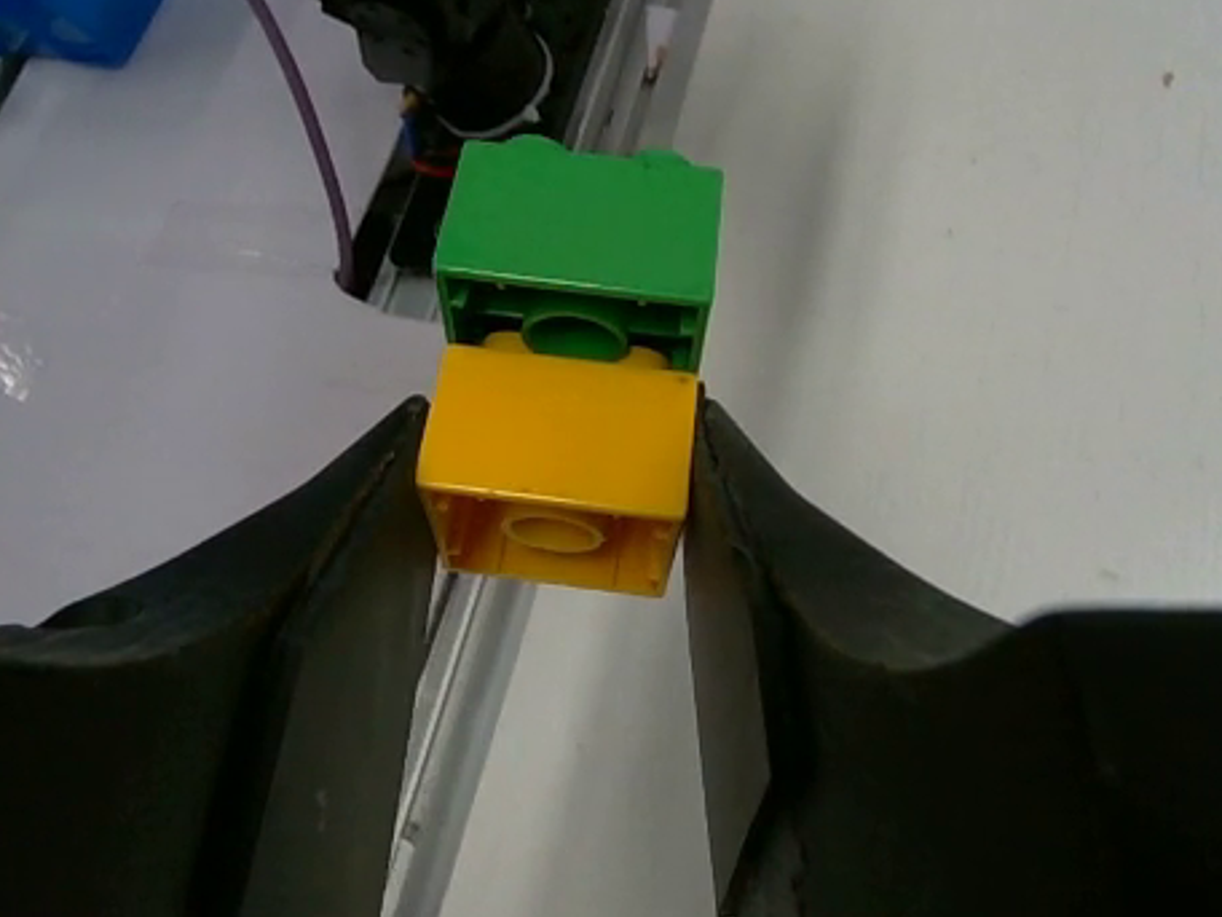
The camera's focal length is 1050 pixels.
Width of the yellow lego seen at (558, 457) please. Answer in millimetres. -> Maybe 31 mm.
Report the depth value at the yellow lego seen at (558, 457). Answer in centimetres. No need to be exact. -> 12 cm.
